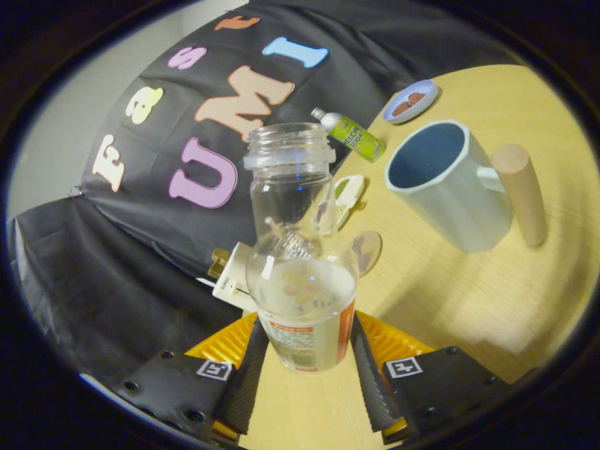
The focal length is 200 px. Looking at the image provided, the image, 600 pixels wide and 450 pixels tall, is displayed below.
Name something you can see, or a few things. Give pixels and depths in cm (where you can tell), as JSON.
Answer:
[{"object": "orange-edged label", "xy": [294, 337], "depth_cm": 9.5}, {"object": "small green soda bottle", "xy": [354, 134], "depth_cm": 38.1}, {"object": "pale wooden table", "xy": [469, 300], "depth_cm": 11.2}, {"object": "little blue dish", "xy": [410, 100], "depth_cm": 37.2}, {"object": "thick wooden handle", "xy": [524, 196]}]

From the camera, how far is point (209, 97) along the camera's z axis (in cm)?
62.1

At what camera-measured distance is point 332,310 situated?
90 mm

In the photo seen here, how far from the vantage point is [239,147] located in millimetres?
710

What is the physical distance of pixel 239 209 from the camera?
79.6 cm

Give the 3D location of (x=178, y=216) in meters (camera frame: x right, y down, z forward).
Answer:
(-0.537, -0.048, 0.791)

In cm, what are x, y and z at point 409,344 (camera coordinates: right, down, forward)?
(5.9, 7.5, 8.2)

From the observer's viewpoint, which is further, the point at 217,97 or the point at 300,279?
the point at 217,97

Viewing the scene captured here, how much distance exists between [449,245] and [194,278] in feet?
3.036

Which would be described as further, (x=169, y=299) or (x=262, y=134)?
(x=169, y=299)

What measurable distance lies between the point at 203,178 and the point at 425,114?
31.02 inches

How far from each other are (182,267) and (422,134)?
0.970 meters

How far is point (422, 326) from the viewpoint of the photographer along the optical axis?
135 millimetres

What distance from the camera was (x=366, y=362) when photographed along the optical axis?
0.075 metres

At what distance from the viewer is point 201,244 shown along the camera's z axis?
0.840 m

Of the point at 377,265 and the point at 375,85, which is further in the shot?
the point at 375,85

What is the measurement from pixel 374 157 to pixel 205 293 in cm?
84.7

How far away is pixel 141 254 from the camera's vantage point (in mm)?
713
